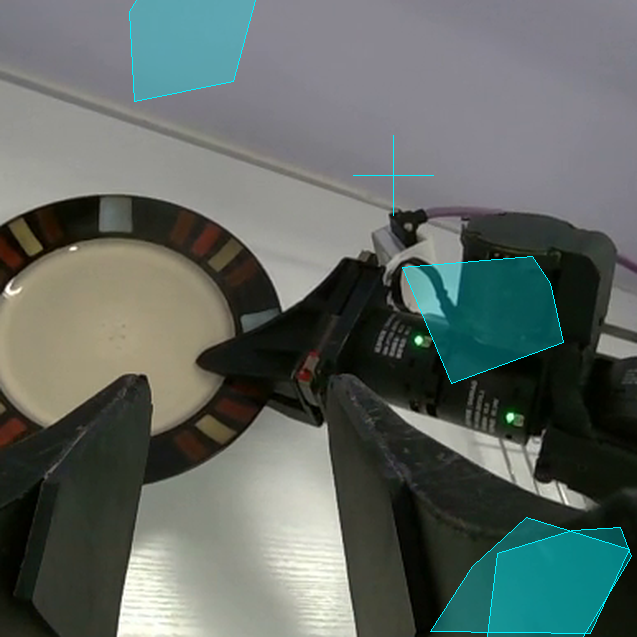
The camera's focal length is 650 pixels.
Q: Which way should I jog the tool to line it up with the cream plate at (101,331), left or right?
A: left
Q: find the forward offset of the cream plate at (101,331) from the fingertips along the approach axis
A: 18.2 cm
